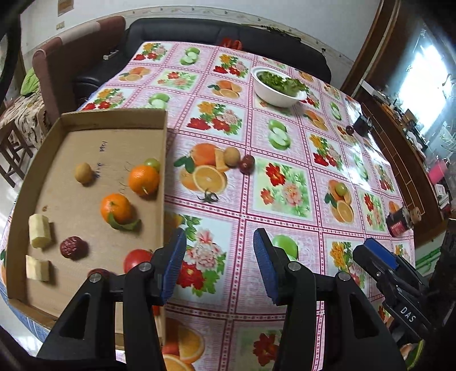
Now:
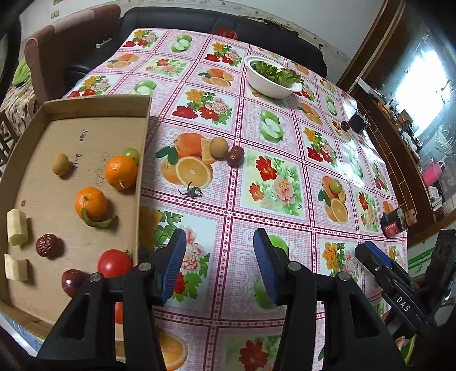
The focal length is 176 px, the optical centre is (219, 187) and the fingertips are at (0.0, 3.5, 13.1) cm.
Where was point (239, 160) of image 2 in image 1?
[251, 168]
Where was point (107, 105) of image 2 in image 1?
[124, 118]
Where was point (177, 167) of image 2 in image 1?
[195, 175]
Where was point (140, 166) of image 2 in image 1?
[162, 175]
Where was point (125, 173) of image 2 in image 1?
[148, 180]
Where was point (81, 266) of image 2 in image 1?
[106, 265]
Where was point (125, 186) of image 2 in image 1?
[148, 193]
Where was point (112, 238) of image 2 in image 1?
[136, 240]
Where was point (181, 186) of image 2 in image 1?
[199, 192]
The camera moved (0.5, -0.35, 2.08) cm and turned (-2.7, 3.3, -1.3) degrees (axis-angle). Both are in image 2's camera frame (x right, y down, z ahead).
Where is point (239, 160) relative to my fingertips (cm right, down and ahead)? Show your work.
Same point in image 1: (251, 168)
Lens distortion: small
Corrected for the turn = (251, 168) rotated by (2.7, -3.3, 1.3) degrees = (241, 160)
Shift in x = 241 - 239 = 2 px, too small to triangulate
Depth by eye ≈ 22.6 cm
Right of the camera = (x - centre x) × depth / focal length = (239 - 219) × 22.6 / 176 = 2.6 cm
Down from the camera = (y - centre y) × depth / focal length = (160 - 187) × 22.6 / 176 = -3.5 cm
Offset = (right, down, depth) - fingertips = (2.6, -3.5, 22.6) - (0.0, 3.5, 13.1) = (2.6, -7.0, 9.5) cm
Would the fingertips close on that exact spot? no
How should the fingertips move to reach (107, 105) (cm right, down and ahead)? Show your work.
Same point in image 1: (124, 118)
Lens distortion: too large to triangulate
Depth by eye ≈ 20.0 cm
Right of the camera ≈ -16.5 cm
Down from the camera ≈ -12.0 cm
Offset = (right, down, depth) - fingertips = (-16.5, -12.0, 20.0) - (0.0, 3.5, 13.1) = (-16.5, -15.5, 6.9) cm
Would the fingertips close on that exact spot? no
